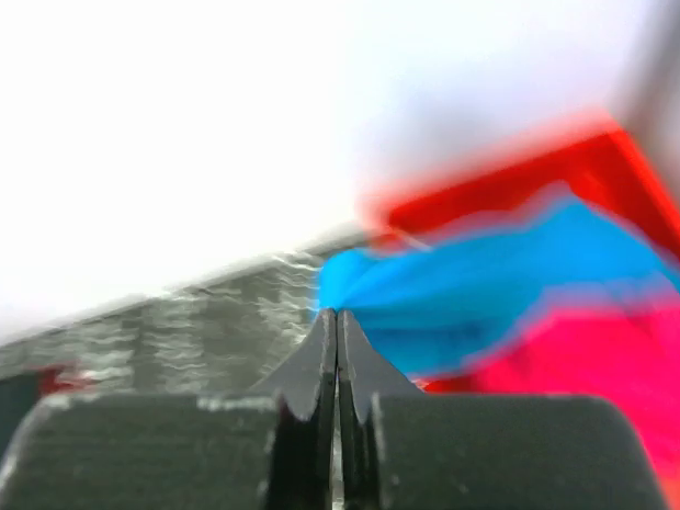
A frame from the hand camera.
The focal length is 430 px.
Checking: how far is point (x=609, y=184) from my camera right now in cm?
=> Roughly 52.7 cm.
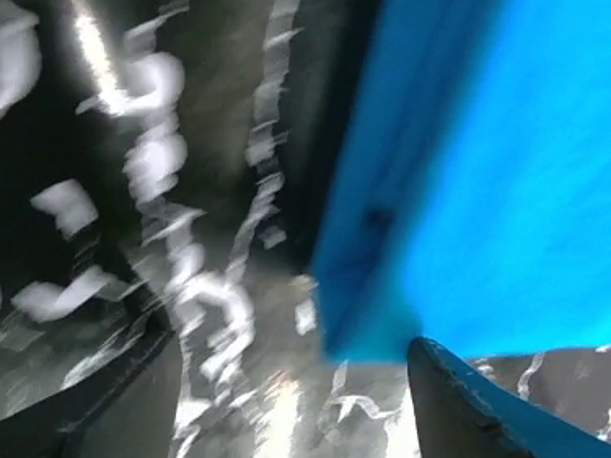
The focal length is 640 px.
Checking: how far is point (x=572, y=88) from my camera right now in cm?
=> Roughly 13.1 cm.
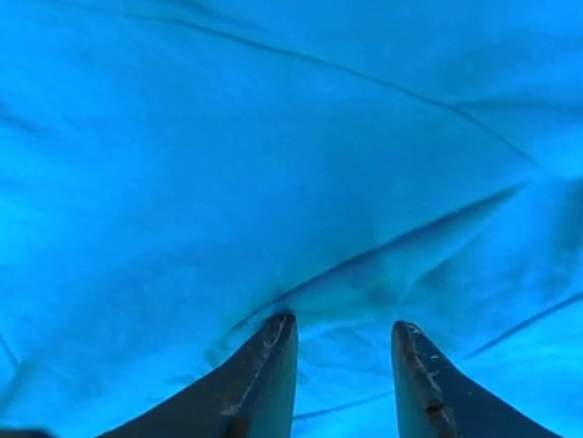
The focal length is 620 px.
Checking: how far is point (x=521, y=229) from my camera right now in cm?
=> Roughly 13.8 cm.
